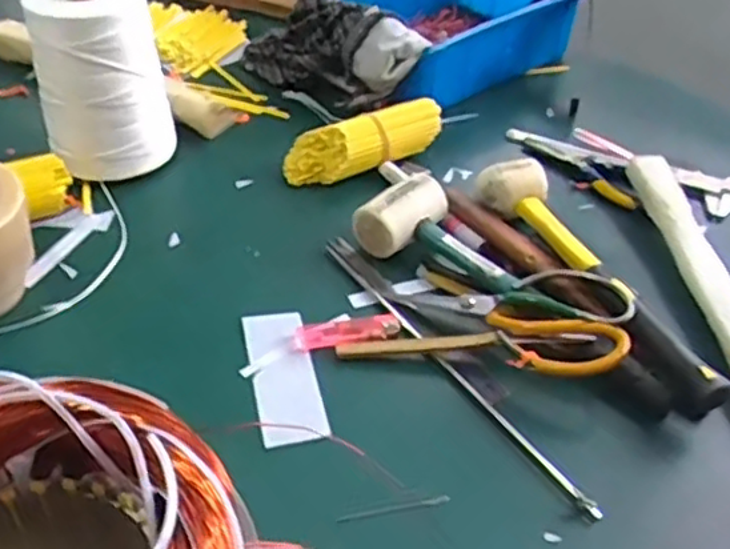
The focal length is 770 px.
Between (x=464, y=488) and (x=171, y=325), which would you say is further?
(x=171, y=325)

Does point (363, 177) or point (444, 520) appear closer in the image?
point (444, 520)

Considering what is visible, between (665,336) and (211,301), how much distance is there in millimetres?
342

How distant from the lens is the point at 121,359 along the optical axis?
0.564 meters

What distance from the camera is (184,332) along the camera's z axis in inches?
23.13

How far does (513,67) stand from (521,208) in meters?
0.319

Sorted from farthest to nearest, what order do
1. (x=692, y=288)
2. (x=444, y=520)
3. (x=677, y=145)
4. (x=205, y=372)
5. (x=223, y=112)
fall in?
(x=677, y=145)
(x=223, y=112)
(x=692, y=288)
(x=205, y=372)
(x=444, y=520)

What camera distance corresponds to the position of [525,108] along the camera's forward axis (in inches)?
35.73

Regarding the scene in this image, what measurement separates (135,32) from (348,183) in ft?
0.768

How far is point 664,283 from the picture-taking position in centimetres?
65.4

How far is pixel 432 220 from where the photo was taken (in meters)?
0.665

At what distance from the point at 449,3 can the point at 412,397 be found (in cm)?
68.0

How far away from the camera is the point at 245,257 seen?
0.653 metres

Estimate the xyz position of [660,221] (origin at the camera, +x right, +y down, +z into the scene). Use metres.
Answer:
(0.268, -0.048, 0.704)

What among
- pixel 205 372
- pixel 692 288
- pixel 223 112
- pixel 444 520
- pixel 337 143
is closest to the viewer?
pixel 444 520

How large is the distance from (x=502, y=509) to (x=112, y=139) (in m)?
0.465

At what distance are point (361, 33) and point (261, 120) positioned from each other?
0.457ft

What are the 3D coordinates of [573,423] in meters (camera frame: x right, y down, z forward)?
(0.148, 0.105, 0.548)

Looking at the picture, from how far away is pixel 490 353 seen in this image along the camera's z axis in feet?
1.900

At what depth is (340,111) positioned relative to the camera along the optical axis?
85.4 centimetres

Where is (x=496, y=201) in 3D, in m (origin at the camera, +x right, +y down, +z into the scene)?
(0.116, -0.064, 0.686)

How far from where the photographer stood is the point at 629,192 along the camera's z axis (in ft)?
2.430

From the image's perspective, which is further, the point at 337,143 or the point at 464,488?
the point at 337,143
